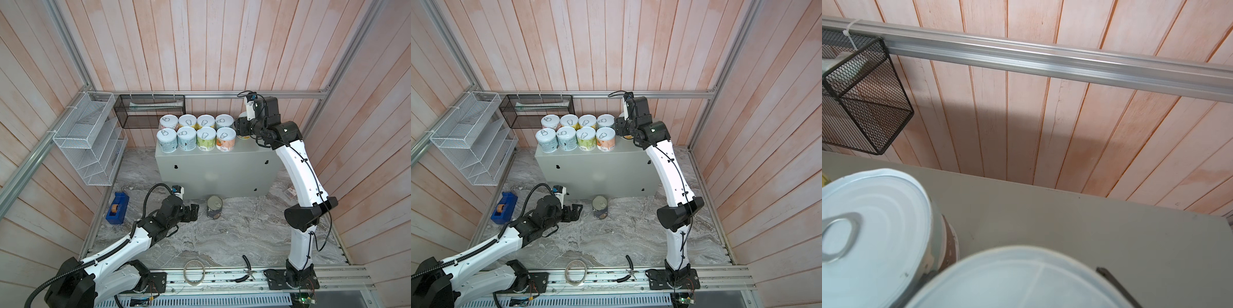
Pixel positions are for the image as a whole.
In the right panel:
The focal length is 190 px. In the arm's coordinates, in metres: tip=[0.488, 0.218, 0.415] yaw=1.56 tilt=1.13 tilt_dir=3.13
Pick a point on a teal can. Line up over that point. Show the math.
Teal can: at (844, 255)
Where the gripper would land: (1010, 280)
Error right in the picture ≈ -0.078 m
Error up in the picture ≈ 0.009 m
Picture right, in the arm's axes = (cos(yaw), sin(yaw)) = (cos(1.56), sin(1.56)) = (0.011, 1.000)
Picture up, in the arm's axes = (-sin(yaw), cos(yaw)) = (-1.000, 0.011)
Move = error right × picture right + error up × picture up = -0.078 × (0.011, 1.000) + 0.009 × (-1.000, 0.011) = (-0.010, -0.078) m
Target = tip + move = (0.488, 0.218) + (-0.010, -0.078) = (0.478, 0.140) m
Distance to move = √((-0.010)² + (-0.078)²) = 0.079 m
Lined up before the move (within 0.02 m)? 0.079 ≥ 0.02, so no
